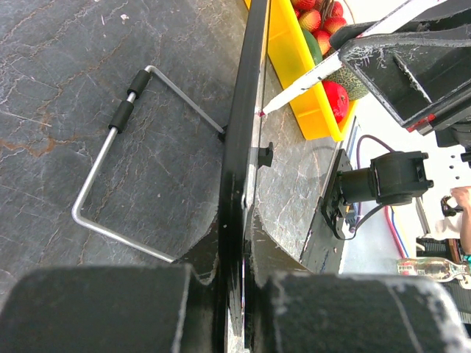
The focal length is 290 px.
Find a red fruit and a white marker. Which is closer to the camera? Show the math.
Red fruit: at (337, 95), depth ≈ 45.3 cm
White marker: at (402, 15), depth ≈ 16.8 cm
Depths: 16.8 < 45.3
Answer: white marker
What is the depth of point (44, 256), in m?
0.170
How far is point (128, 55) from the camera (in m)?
0.242
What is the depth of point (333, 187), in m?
0.533
